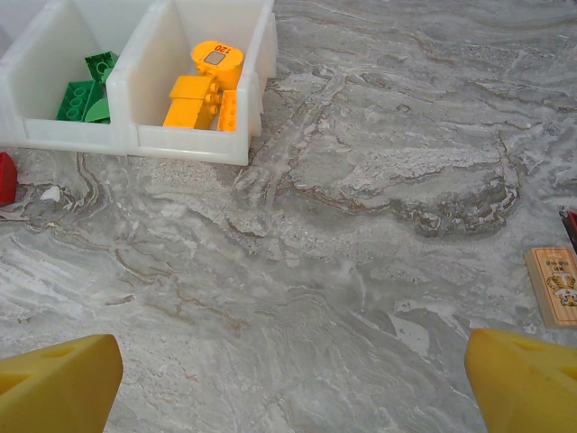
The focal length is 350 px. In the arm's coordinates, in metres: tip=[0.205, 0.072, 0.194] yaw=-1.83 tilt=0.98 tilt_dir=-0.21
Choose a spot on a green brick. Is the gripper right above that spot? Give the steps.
Green brick: at (101, 63)
Spot straight below the gripper: (313, 395)
Offset right in the image ≈ -0.226 m
Offset up in the image ≈ 0.340 m
Image right, in the arm's axes = (cos(yaw), sin(yaw)) = (cos(-1.83), sin(-1.83)) = (-0.256, -0.967)
Image up, in the arm's axes = (-sin(yaw), cos(yaw)) = (0.967, -0.256)
Move = offset right × image right + offset up × image up = -0.226 × (-0.256, -0.967) + 0.340 × (0.967, -0.256) = (0.387, 0.132) m
New position = tip + move = (0.205, 0.072) + (0.387, 0.132) = (0.592, 0.204) m
Distance to move = √(0.387² + 0.132²) = 0.409 m
Lined up (within 0.02 m)? 0.409 ≥ 0.02, so no
